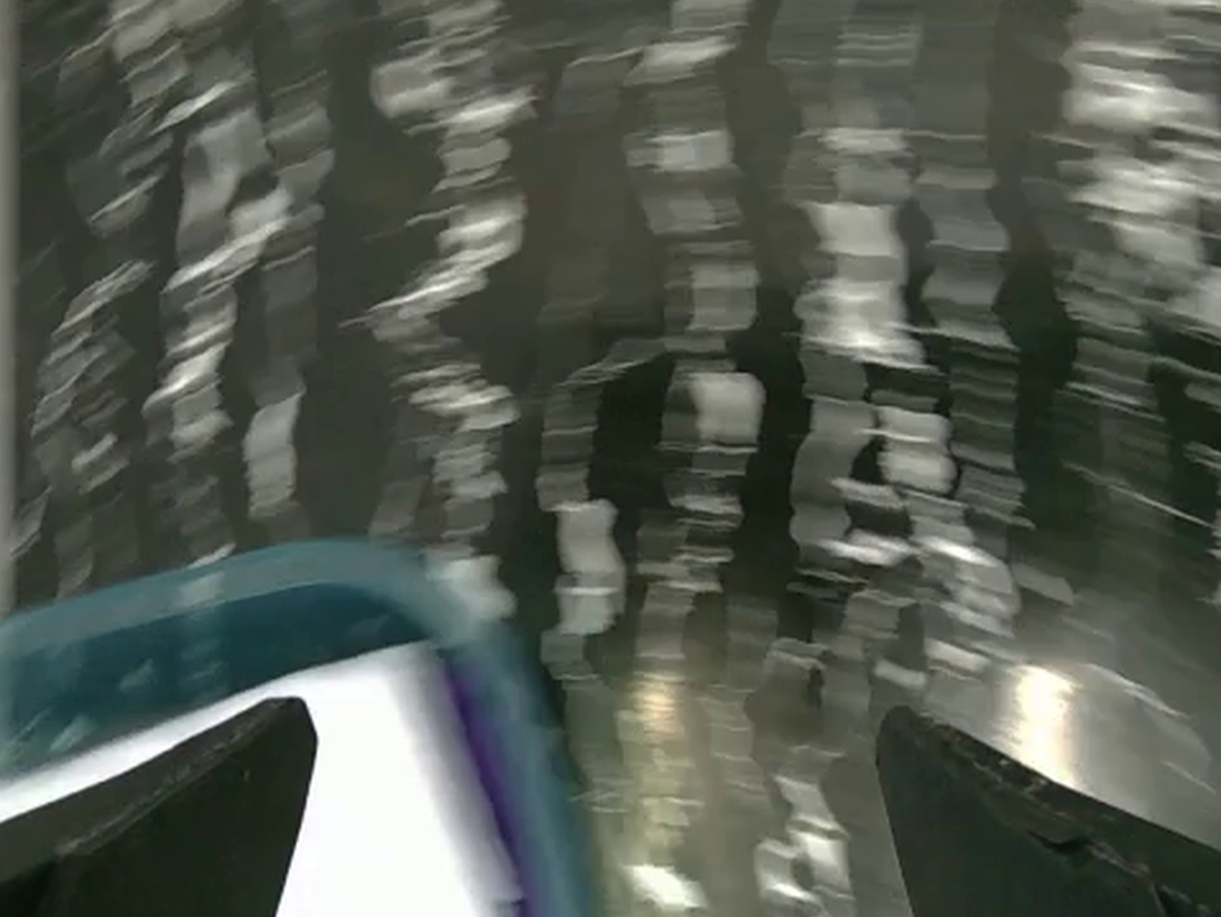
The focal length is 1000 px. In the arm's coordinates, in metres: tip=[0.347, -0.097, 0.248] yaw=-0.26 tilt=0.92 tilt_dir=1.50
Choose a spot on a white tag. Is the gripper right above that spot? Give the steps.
White tag: pixel (402, 885)
Going straight down, the gripper lands at: (746, 678)
Error right in the image ≈ -0.120 m
Error up in the image ≈ -0.077 m
Image right, in the arm's axes = (cos(yaw), sin(yaw)) = (cos(-0.26), sin(-0.26)) = (0.966, -0.257)
Image up, in the arm's axes = (-sin(yaw), cos(yaw)) = (0.257, 0.966)
Move = error right · image right + error up · image up = -0.120 · (0.966, -0.257) + (-0.077) · (0.257, 0.966) = (-0.136, -0.044) m
Goal = tip + move = (0.347, -0.097) + (-0.136, -0.044) = (0.211, -0.141) m
Length of the move = √((-0.136)² + (-0.044)²) = 0.143 m
Lined up (within 0.02 m)? 0.143 ≥ 0.02, so no
